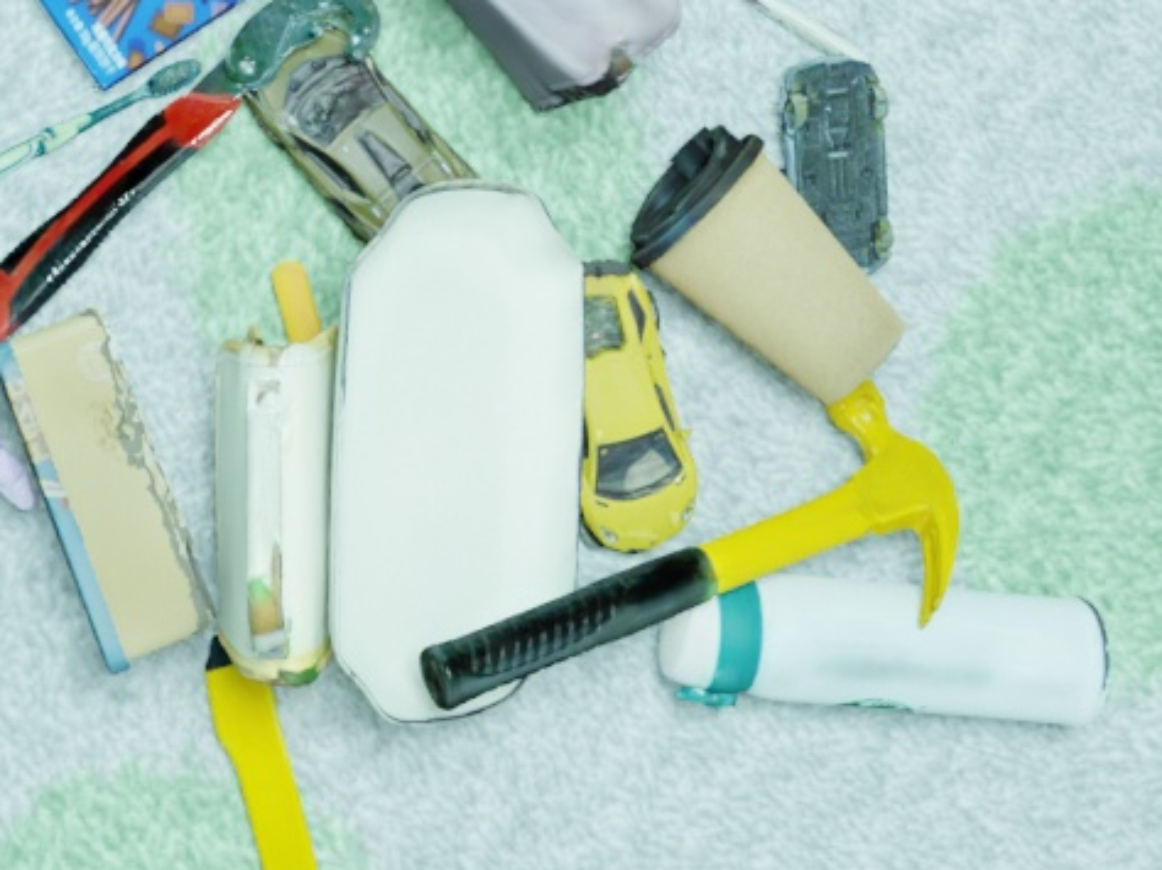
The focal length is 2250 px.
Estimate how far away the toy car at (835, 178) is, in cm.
120.2
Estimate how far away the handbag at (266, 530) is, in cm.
106.4
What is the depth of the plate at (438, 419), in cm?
110.3
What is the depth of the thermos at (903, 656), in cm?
116.1
